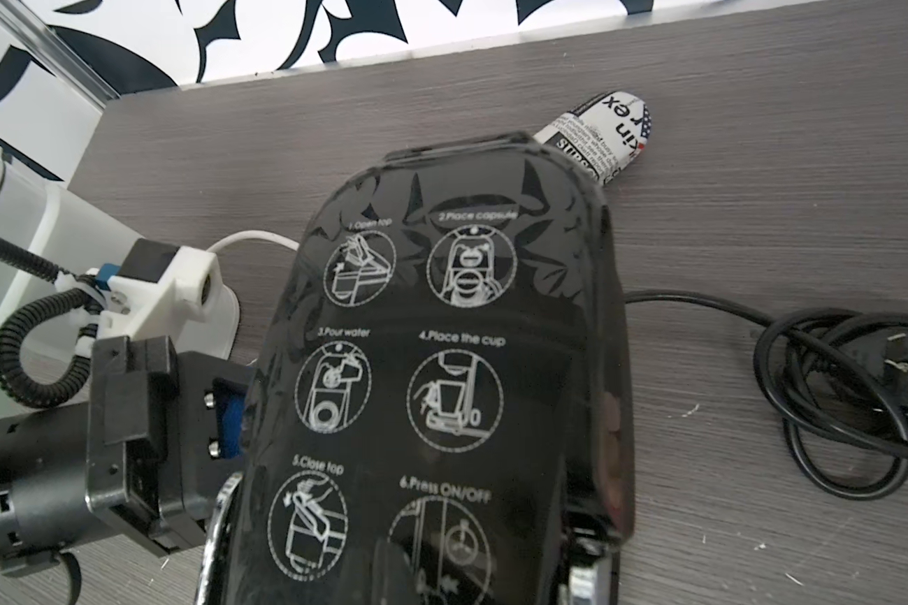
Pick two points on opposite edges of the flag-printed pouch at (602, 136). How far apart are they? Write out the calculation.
Physical size ≈ 5.8 cm
Edges: (577, 106), (627, 165)
Size in pixels = √((627 - 577)² + (165 - 106)²) = 77 px
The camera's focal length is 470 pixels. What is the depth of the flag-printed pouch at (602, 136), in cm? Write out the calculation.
Distance = focal length · physical size / size in pixels = 470 · 5.8 / 77 = 35.4 cm
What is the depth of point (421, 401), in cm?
10.9
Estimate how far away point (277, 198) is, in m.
0.51
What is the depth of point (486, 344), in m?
0.11
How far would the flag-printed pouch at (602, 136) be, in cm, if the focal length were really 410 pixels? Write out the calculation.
Distance = focal length · physical size / size in pixels = 410 · 5.8 / 77 = 30.9 cm
